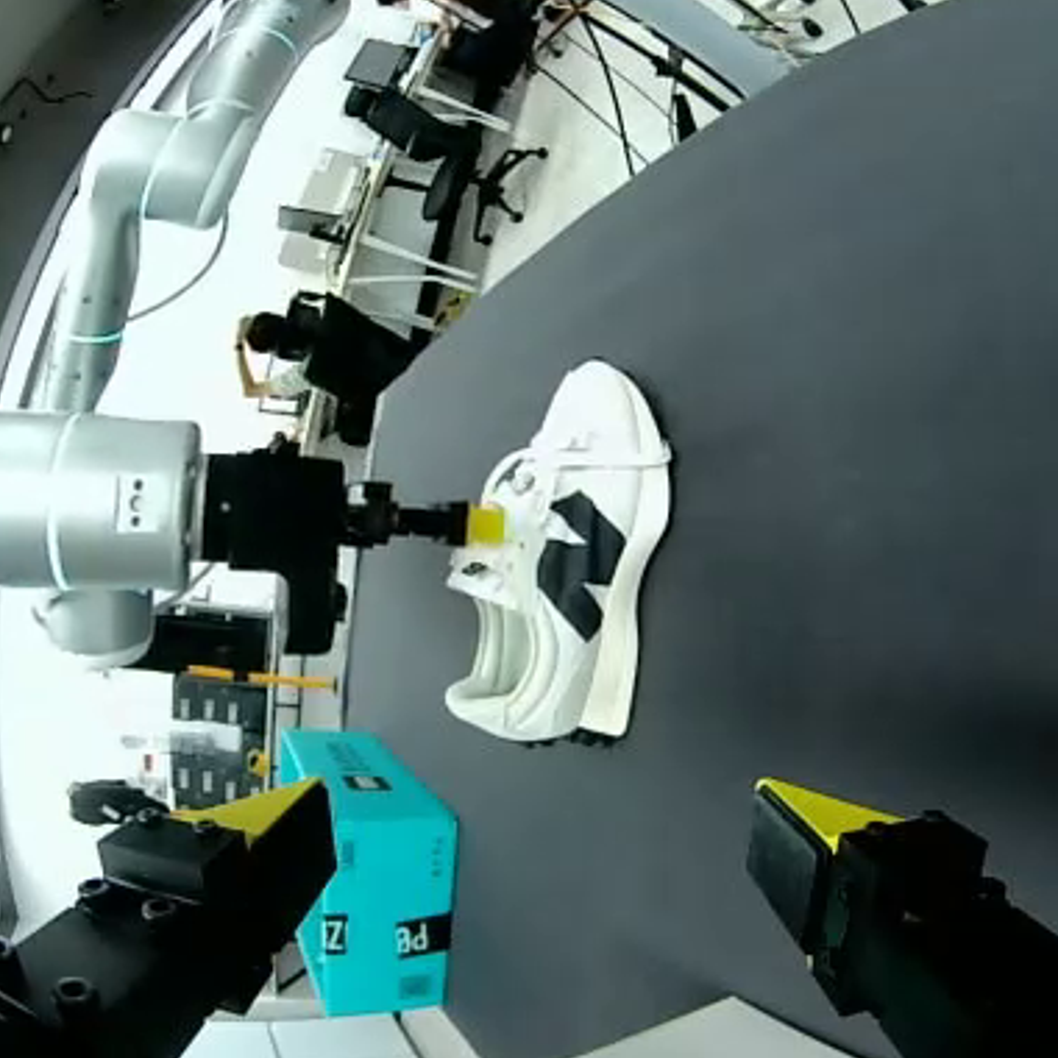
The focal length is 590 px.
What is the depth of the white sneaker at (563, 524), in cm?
42.7
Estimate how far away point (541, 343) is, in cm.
61.4
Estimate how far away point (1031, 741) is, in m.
0.181
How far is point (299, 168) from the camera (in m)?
3.118
